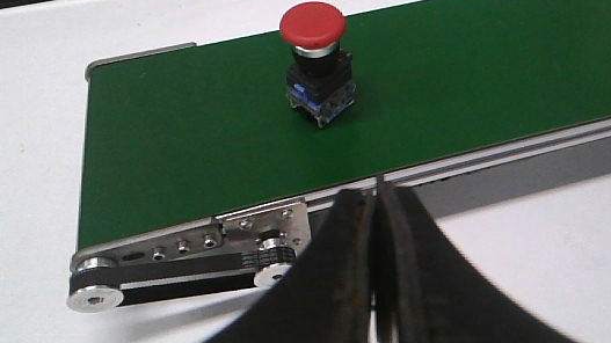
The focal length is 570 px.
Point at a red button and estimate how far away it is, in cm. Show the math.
Location: (310, 24)
Edges: (279, 25), (344, 25)
Size in the image = 344 - 279 = 65 px
Real size: about 3.6 cm
Depth = focal length * real size / size in the image = 570 * 3.6 / 65 = 31.6 cm
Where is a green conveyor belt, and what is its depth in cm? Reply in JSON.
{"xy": [194, 137], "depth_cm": 37.3}
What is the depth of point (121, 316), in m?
0.364
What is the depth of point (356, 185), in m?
0.347
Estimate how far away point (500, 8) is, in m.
0.454
